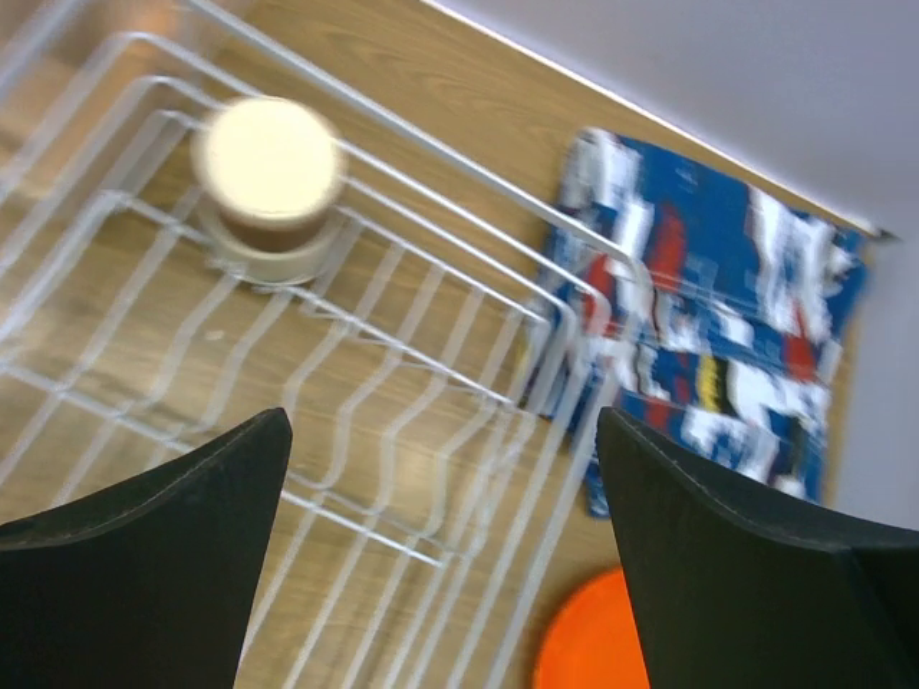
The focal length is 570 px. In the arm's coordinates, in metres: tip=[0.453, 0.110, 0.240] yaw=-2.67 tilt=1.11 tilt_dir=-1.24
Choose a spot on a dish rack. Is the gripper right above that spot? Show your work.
Dish rack: at (141, 345)
Where the gripper would land: (358, 452)
Error right in the image ≈ -0.130 m
Error up in the image ≈ 0.062 m
Image right, in the arm's axes = (cos(yaw), sin(yaw)) = (cos(-2.67), sin(-2.67)) = (-0.891, -0.454)
Image up, in the arm's axes = (-sin(yaw), cos(yaw)) = (0.454, -0.891)
Move = error right × image right + error up × image up = -0.130 × (-0.891, -0.454) + 0.062 × (0.454, -0.891) = (0.144, 0.004) m
Target = tip + move = (0.453, 0.110) + (0.144, 0.004) = (0.597, 0.114) m
Length of the move = √(0.144² + 0.004²) = 0.144 m
Lined up (within 0.02 m)? 0.144 ≥ 0.02, so no
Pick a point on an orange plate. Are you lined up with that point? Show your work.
Orange plate: at (592, 649)
Where the gripper would land: (358, 452)
Error right in the image ≈ 0.157 m
Error up in the image ≈ -0.128 m
Image right, in the arm's axes = (cos(yaw), sin(yaw)) = (cos(-2.67), sin(-2.67)) = (-0.891, -0.454)
Image up, in the arm's axes = (-sin(yaw), cos(yaw)) = (0.454, -0.891)
Move = error right × image right + error up × image up = 0.157 × (-0.891, -0.454) + (-0.128) × (0.454, -0.891) = (-0.198, 0.043) m
Target = tip + move = (0.453, 0.110) + (-0.198, 0.043) = (0.255, 0.153) m
Length of the move = √((-0.198)² + 0.043²) = 0.203 m
Lined up (within 0.02 m)? 0.203 ≥ 0.02, so no
